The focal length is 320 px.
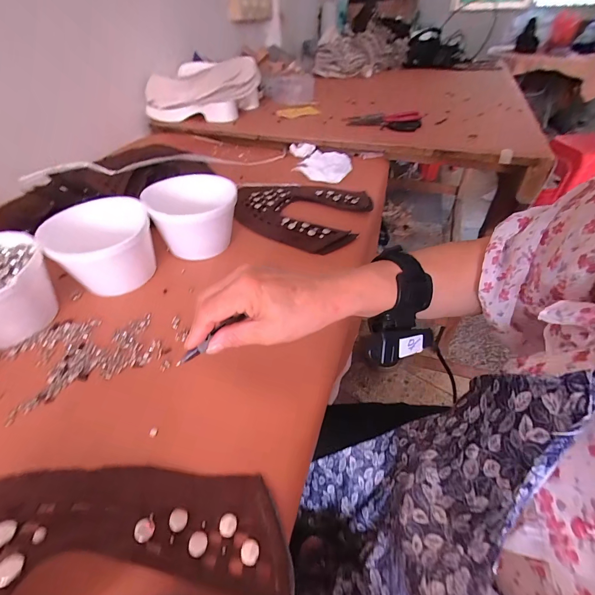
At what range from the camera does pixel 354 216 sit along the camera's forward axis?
0.53m

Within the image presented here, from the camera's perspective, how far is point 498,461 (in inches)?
8.61

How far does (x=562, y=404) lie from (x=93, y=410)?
0.36 m

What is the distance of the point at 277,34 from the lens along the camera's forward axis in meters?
1.20

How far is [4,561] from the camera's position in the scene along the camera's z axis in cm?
16.7

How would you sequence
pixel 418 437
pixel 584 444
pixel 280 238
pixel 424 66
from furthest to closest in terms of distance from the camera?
pixel 424 66 → pixel 280 238 → pixel 418 437 → pixel 584 444

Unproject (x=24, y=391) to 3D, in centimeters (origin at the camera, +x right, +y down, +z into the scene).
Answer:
(-26.1, 9.0, 30.3)

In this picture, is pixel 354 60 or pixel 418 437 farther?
pixel 354 60

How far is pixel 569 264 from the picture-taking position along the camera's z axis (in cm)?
21.0

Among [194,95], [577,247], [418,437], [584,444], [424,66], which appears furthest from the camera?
[424,66]

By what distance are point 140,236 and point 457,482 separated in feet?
1.31

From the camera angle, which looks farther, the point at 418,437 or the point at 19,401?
the point at 418,437

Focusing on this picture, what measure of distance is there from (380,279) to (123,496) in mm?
253

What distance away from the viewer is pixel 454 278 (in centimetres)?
30.5

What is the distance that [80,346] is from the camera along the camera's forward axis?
0.34m

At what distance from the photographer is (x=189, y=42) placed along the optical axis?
1.04m

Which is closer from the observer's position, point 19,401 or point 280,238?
point 19,401

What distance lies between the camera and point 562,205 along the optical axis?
0.25 metres

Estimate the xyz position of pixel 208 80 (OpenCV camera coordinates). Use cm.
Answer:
(-20.6, -50.0, 72.9)

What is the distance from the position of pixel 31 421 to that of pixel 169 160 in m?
0.48

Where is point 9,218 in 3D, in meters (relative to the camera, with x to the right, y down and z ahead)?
(-0.433, -0.119, 0.477)

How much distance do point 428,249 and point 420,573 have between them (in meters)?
0.26

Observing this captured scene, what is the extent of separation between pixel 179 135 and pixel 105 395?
709mm
